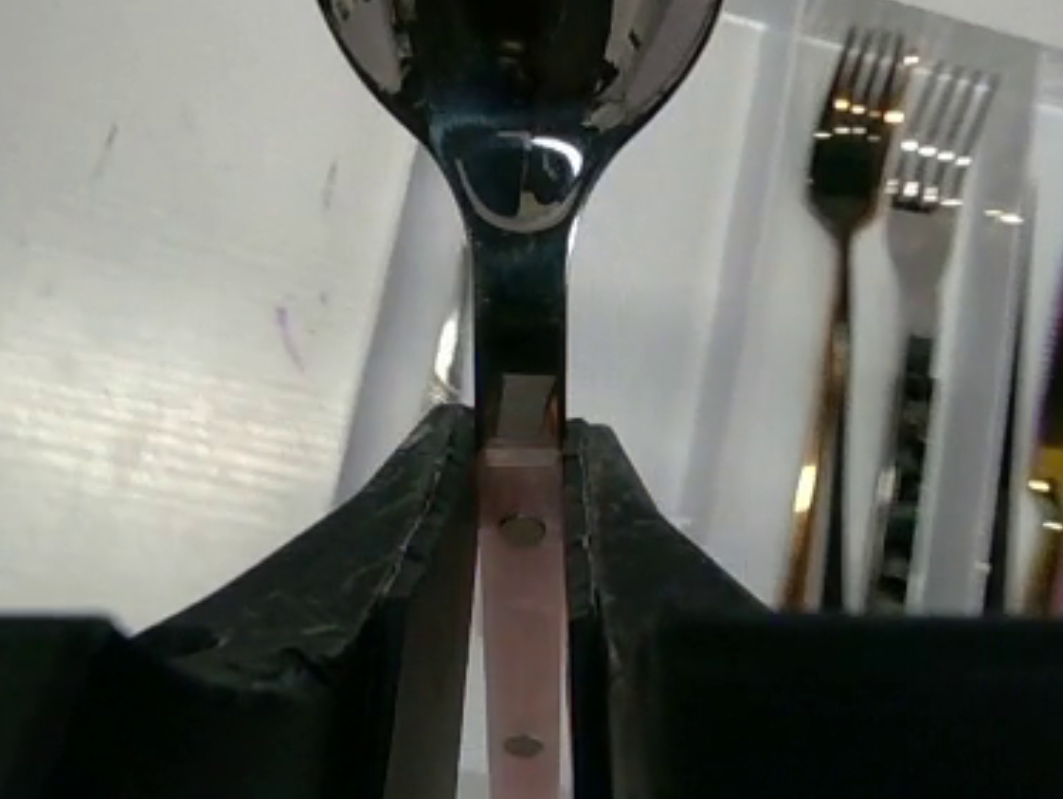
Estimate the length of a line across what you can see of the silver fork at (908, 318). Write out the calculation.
True size ≈ 15.6 cm
Endpoints: (868, 566), (950, 66)
Size in pixels = √((950 − 868)² + (566 − 66)²) = 507 px
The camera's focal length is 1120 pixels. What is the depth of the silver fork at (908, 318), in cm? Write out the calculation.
Depth = focal length × true size / size in pixels = 1120 × 15.6 / 507 = 34.5 cm
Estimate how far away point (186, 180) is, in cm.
32.3
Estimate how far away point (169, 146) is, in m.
0.324
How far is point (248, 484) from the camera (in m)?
0.313
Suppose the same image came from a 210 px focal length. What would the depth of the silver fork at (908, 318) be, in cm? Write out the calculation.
Depth = focal length × true size / size in pixels = 210 × 15.6 / 507 = 6.5 cm
